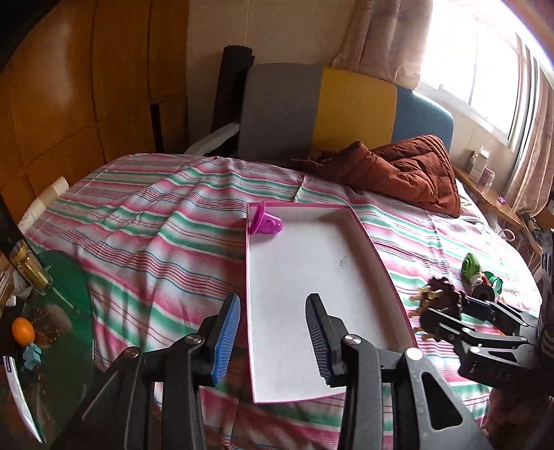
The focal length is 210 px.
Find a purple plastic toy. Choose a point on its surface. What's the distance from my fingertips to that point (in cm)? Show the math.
Where the fingertips would meet: pixel (272, 297), depth ≈ 13.1 cm
Purple plastic toy: pixel (267, 223), depth ≈ 32.2 cm
Forward = object depth − fingertip depth = 32.2 − 13.1 = 19.1 cm
Right of the fingertips ≈ -0.8 cm
Down from the fingertips ≈ -6.3 cm
Total distance = √(forward² + right² + down²) = √(19.1² + (-0.8)² + (-6.3)²) = 20.1 cm
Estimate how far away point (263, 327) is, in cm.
23.3
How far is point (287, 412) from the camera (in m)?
0.163
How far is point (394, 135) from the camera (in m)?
0.818
